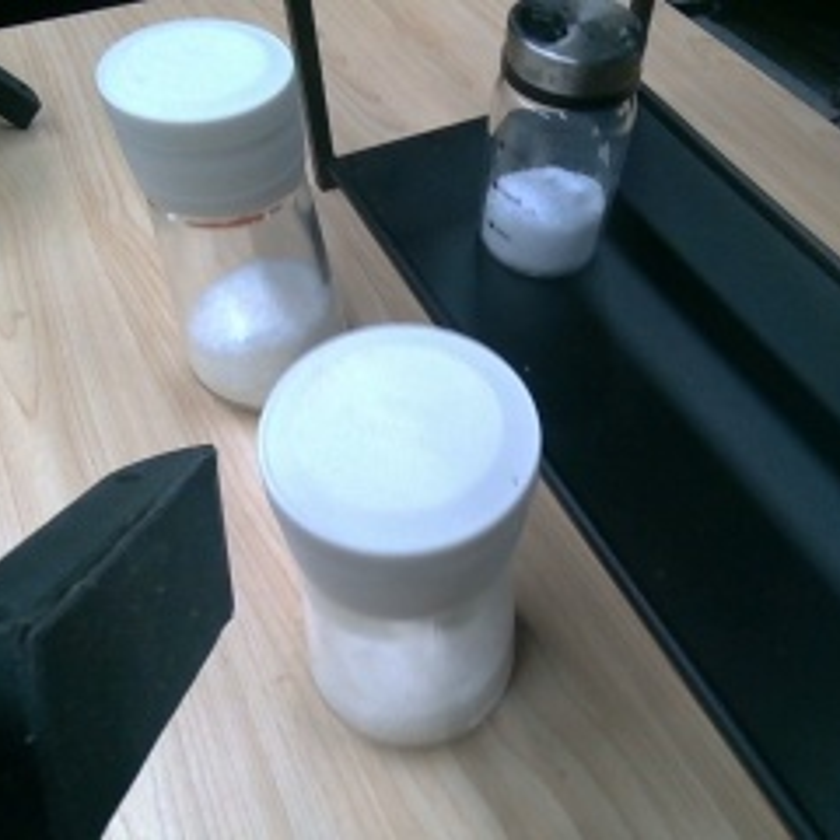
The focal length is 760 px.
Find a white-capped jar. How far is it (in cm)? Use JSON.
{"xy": [197, 78], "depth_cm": 22.0}
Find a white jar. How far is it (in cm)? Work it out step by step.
Position in the image: (397, 446)
Edges: (285, 535), (519, 535)
Apparent span = 519 - 285 = 234 px
True span ≈ 4.7 cm
Depth = focal length · true span / apparent span = 760 · 4.7 / 234 = 15.3 cm
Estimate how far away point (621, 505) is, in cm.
29.3
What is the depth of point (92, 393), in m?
0.322
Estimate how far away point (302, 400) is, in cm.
15.7
